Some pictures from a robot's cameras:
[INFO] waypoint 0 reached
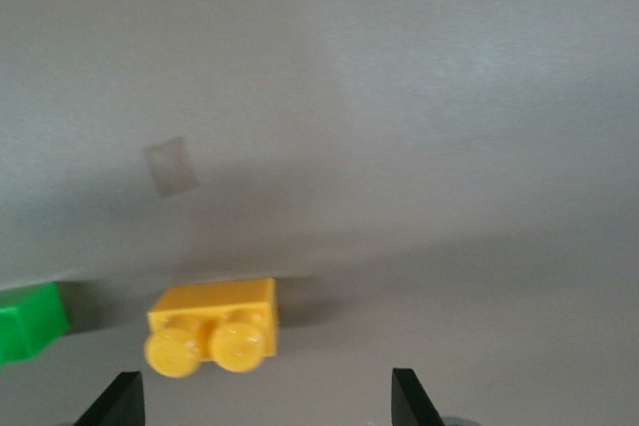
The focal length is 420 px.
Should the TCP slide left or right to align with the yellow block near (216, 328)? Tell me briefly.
Relative to my fingers, the yellow block near (216, 328) is on my left.

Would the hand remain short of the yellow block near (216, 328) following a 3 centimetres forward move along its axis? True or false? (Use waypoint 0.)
true

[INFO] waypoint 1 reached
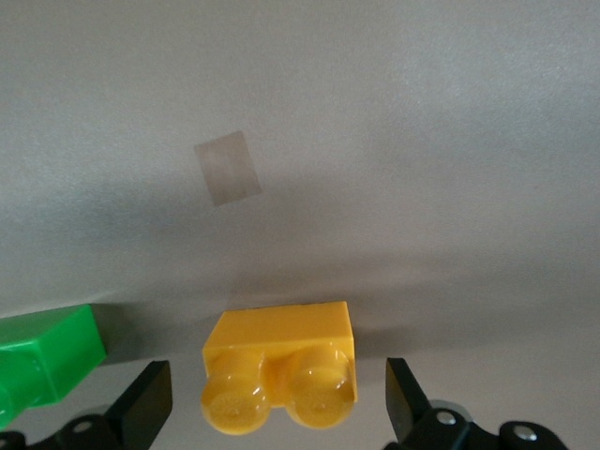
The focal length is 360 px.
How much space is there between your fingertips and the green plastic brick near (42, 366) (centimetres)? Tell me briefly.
The distance from the fingertips to the green plastic brick near (42, 366) is 10 centimetres.

